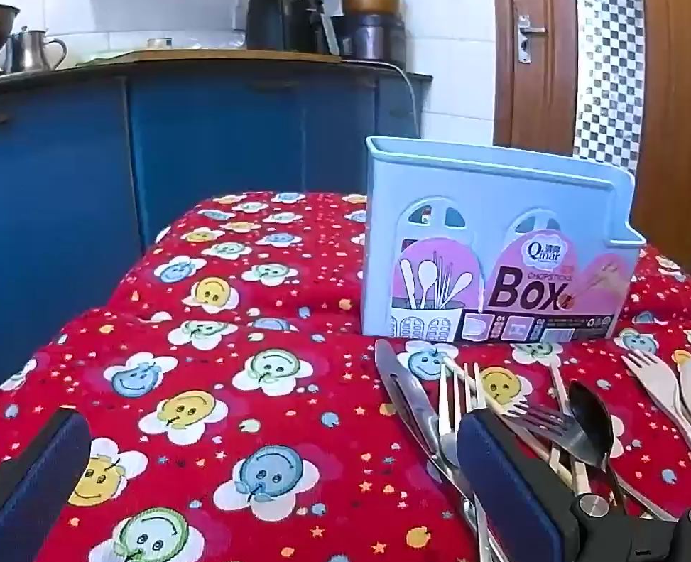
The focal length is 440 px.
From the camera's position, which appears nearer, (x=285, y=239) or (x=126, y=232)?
(x=285, y=239)

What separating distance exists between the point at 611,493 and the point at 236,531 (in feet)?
0.516

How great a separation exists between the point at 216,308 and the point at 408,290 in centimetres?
13.6

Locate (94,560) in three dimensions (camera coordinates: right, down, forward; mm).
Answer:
(-84, 100, 112)

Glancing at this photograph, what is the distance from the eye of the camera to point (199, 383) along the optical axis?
21.3 centimetres

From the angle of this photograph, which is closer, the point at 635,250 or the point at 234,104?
the point at 635,250

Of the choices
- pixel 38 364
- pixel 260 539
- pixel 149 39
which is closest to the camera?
pixel 260 539

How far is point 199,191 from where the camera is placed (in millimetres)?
798

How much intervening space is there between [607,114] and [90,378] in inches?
63.82

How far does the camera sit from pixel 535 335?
26.4 cm

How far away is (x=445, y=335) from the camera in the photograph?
26.3 cm

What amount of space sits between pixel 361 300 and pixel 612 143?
1.451 m

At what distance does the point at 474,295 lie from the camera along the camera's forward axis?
0.812 feet

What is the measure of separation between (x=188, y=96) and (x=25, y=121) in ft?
1.017

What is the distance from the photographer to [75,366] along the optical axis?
207mm

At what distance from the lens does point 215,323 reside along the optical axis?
263mm

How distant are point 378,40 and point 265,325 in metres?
1.385

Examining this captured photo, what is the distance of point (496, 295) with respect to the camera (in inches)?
9.69

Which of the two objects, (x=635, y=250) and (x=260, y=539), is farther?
(x=635, y=250)

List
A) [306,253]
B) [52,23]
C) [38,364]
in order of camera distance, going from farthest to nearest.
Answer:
[52,23] → [306,253] → [38,364]

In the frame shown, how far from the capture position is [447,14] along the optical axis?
4.609 ft

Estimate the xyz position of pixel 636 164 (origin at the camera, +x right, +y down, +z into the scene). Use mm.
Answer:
(1038, -399, 1255)

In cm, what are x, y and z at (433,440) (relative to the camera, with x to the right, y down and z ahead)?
(4.0, 6.9, 18.1)
